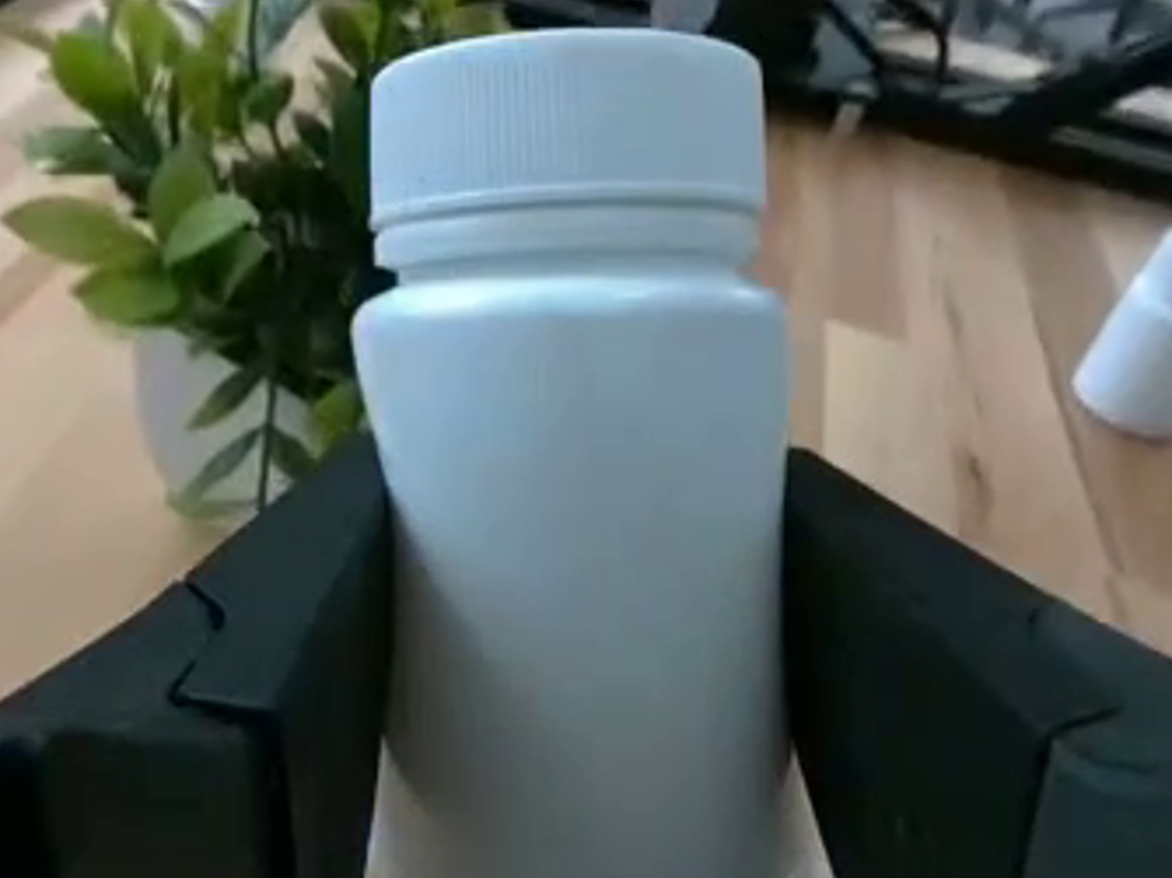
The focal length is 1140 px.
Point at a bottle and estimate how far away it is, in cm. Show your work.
Position in the image: (572, 337)
Edges: (391, 486), (782, 473)
Span in pixels = √((782 - 391)² + (486 - 473)²) = 391 px
Real span ≈ 3.2 cm
Distance from the camera = focal length × real span / span in pixels = 1140 × 3.2 / 391 = 9.3 cm
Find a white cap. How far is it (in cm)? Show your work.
Position in the image: (547, 113)
Edges: (373, 131), (761, 116)
Span in pixels = √((761 - 373)² + (131 - 116)²) = 388 px
Real span ≈ 3.3 cm
Distance from the camera = focal length × real span / span in pixels = 1140 × 3.3 / 388 = 9.7 cm
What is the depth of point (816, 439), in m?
0.38
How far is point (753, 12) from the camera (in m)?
0.60
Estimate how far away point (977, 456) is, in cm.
39.0
